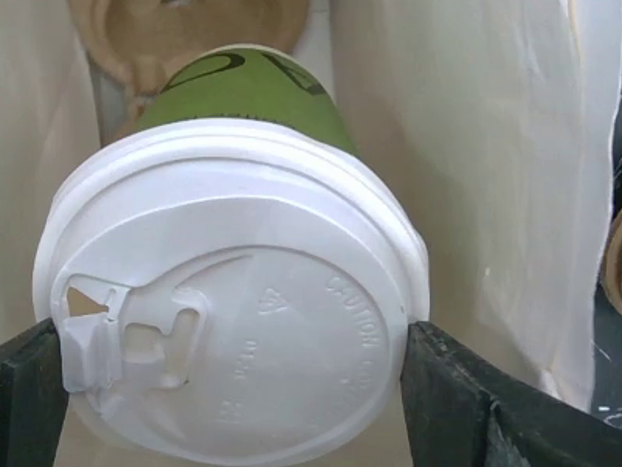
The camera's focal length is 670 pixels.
How far from the camera would you say the green takeout coffee near [239, 87] is in cm? Return JSON. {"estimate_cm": 16.6}
Pixel [199, 197] closer than pixel [286, 424]? Return JSON. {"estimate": true}
For this image, determine the depth of pixel [149, 438]. (in cm) Return JSON. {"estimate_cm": 14.4}
Distance of pixel [199, 458] from the lens in cm? Return JSON. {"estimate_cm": 14.9}
quick q: pixel [100, 249] farther from cam than pixel [492, 463]? Return JSON. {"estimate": true}
Distance of the green takeout coffee near [239, 87] relative to pixel [149, 438] in cm? Return JSON. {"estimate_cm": 8.6}
Report the depth value at pixel [416, 247]. (in cm) Return JSON. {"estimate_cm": 14.0}
